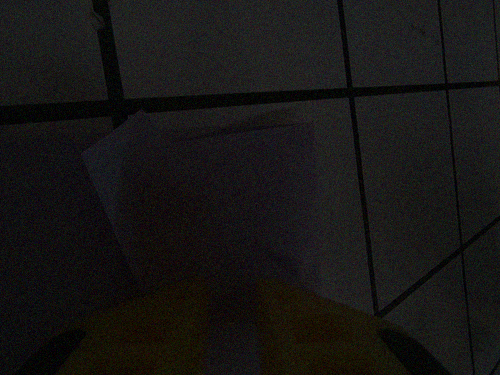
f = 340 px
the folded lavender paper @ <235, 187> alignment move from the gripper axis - 0.2 cm to the right; 2.5 cm up
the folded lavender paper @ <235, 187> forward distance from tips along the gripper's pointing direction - 1.7 cm
